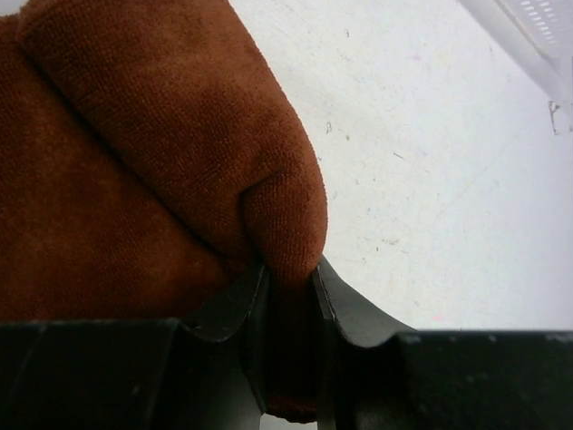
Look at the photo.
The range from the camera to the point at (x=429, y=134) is 262 millimeters.
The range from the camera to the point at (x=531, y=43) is 411 millimeters.
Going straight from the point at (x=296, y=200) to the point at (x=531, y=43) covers 455 millimeters.
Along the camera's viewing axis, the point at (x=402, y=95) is 246 millimeters out.
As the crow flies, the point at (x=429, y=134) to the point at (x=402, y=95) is 38 millimeters.
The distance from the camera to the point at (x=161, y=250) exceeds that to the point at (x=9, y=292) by 20 millimeters.
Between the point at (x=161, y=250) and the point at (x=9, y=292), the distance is 41 millimeters.
